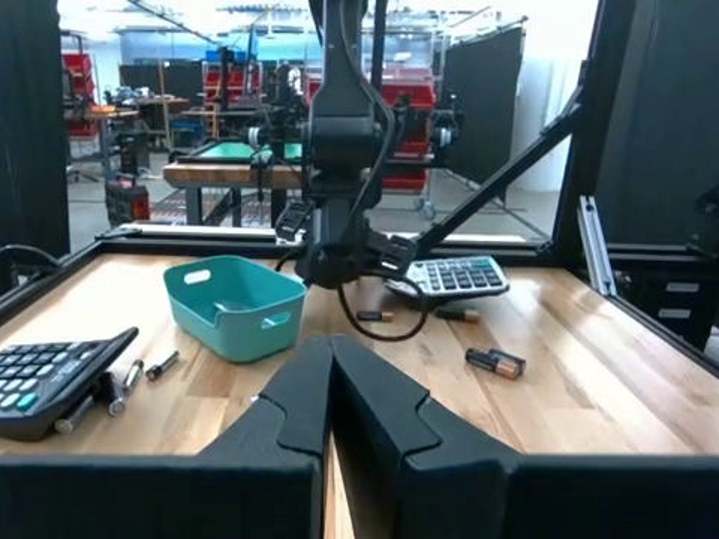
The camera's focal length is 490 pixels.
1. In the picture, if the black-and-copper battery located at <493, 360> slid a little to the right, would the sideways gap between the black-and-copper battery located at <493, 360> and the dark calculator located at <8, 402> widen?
yes
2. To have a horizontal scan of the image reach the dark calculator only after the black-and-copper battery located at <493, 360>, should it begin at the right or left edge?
right
